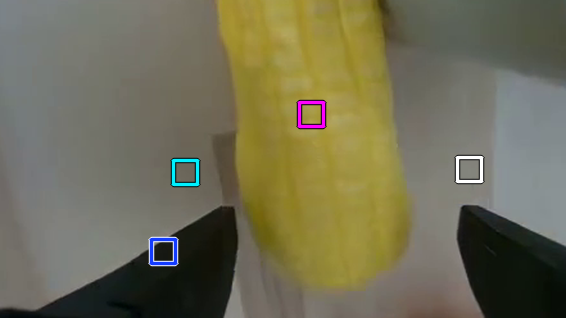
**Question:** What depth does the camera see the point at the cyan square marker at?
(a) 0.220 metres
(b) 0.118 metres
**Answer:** (b)

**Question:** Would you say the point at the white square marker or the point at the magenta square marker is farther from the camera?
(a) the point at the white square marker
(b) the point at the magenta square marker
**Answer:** (a)

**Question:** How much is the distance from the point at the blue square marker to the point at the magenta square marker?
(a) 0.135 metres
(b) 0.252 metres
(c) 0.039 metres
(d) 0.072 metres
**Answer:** (c)

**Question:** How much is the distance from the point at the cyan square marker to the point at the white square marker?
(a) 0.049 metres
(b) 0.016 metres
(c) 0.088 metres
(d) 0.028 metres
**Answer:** (c)

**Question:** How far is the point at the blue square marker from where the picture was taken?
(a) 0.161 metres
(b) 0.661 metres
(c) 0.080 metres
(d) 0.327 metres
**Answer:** (c)

